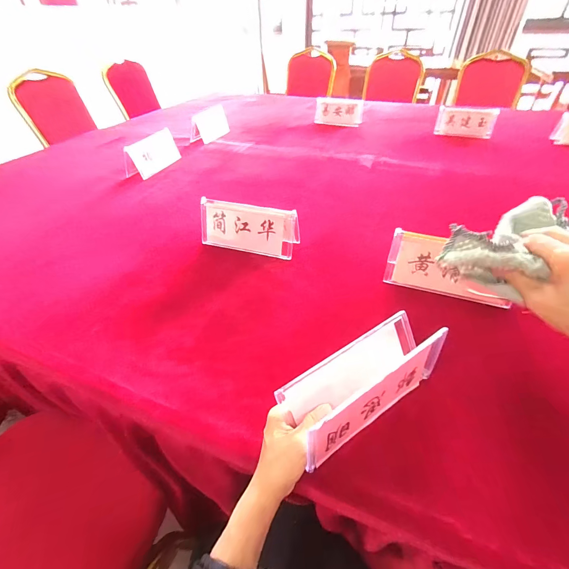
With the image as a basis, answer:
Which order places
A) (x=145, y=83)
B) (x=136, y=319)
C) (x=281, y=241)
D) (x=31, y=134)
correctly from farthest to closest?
(x=145, y=83) > (x=31, y=134) > (x=281, y=241) > (x=136, y=319)

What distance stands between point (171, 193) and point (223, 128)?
2.196 ft

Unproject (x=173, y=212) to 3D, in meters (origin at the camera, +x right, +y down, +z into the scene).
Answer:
(-0.295, -0.191, 0.808)

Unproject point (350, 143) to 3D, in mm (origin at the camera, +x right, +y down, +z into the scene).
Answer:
(273, -583, 1258)

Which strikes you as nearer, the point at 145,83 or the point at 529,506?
the point at 529,506

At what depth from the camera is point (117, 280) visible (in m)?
0.623

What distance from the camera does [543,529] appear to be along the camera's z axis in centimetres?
31.8

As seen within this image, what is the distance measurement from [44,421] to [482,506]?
33.28 inches

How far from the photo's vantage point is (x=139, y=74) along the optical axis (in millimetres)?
2266

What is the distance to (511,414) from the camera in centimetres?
39.7

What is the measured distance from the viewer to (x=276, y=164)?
101.9 cm

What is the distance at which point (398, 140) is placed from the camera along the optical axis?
50.56 inches

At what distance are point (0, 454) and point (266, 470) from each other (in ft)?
2.252

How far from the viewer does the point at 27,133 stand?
1.786 meters

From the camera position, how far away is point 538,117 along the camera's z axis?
4.842ft

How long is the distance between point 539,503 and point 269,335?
1.249ft

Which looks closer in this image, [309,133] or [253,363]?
[253,363]

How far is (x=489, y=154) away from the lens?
1.109 m

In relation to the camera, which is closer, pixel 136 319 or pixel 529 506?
pixel 529 506

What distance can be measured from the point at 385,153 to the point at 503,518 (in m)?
1.151

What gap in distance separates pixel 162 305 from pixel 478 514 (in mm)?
534

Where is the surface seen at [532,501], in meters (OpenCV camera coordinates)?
(0.272, 0.239, 0.333)

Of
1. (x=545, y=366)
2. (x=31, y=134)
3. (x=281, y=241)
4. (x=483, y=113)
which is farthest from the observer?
(x=31, y=134)
